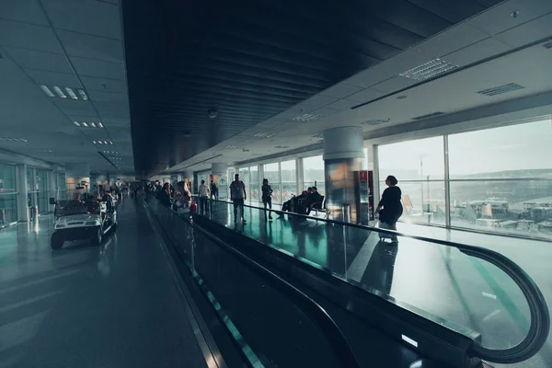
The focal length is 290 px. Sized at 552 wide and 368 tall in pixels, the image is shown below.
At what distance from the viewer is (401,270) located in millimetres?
5109

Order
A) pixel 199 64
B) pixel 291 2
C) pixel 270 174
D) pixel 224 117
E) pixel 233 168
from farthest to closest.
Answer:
pixel 233 168
pixel 270 174
pixel 224 117
pixel 199 64
pixel 291 2

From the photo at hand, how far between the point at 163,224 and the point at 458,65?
10.3 m

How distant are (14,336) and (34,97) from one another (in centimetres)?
463

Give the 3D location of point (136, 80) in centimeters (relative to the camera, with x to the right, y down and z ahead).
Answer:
(-213, -158, 441)

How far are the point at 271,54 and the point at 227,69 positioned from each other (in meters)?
0.79

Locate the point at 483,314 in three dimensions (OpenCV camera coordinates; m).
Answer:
(2.52, 1.58, 3.50)

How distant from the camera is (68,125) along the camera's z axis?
8375 millimetres

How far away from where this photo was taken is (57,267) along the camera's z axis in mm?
6008

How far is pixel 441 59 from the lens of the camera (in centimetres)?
488

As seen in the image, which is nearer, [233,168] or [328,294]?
[328,294]

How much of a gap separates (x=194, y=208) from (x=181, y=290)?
7.18 m

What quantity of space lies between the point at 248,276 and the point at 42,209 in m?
23.7

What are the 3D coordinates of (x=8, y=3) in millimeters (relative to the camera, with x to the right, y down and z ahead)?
(-2607, -1764, 2814)

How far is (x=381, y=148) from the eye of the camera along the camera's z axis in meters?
13.1

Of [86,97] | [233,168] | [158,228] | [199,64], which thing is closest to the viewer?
[199,64]

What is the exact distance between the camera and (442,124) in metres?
9.86

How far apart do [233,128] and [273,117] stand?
1.28 m

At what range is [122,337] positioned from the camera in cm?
310

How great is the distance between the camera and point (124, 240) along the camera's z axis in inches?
346

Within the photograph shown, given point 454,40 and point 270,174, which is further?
point 270,174

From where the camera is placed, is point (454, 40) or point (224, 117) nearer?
point (454, 40)

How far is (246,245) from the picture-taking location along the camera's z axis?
323 inches
